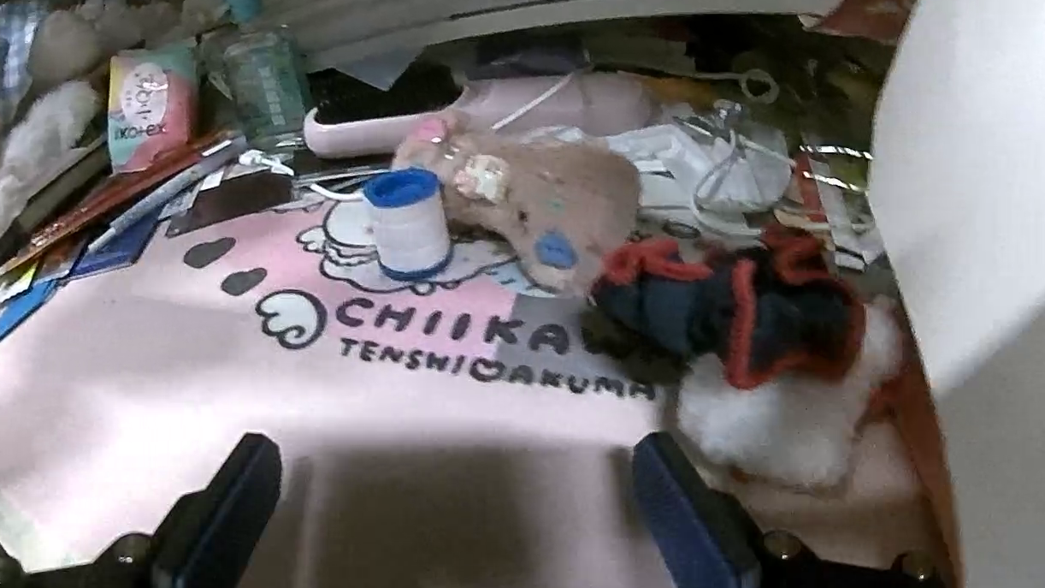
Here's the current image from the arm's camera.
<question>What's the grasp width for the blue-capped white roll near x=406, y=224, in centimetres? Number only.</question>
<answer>2.8</answer>
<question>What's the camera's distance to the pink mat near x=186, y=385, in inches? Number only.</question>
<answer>6.9</answer>
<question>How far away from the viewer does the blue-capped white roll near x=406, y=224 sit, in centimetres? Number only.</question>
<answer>18.7</answer>
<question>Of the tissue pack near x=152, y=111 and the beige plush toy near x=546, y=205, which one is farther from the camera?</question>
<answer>tissue pack</answer>
